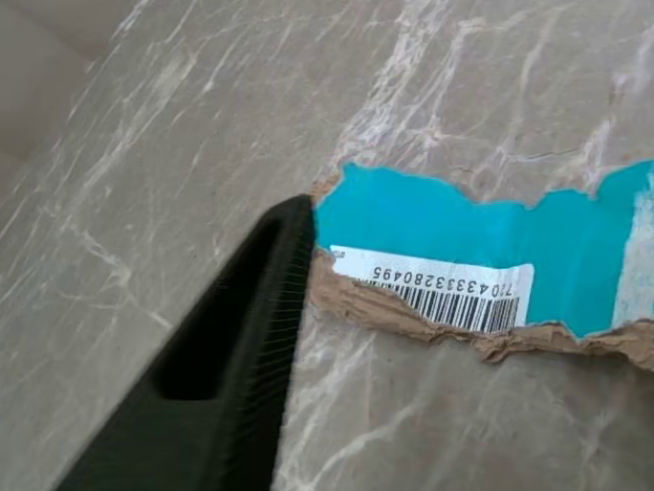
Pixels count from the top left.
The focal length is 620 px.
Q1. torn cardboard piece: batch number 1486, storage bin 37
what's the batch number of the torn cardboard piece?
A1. The torn cardboard piece's batch number is 1486.

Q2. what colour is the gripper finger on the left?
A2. black

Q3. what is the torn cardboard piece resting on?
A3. The torn cardboard piece is on the veined stone-look surface.

Q4. Estimate, in the real 3D scene, the distance from point <548, 148> to the grey veined marble counter seen at <483, 33>. A rough figure will do. Don't use digits.
A4. fifty-nine millimetres

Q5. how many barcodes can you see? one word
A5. One

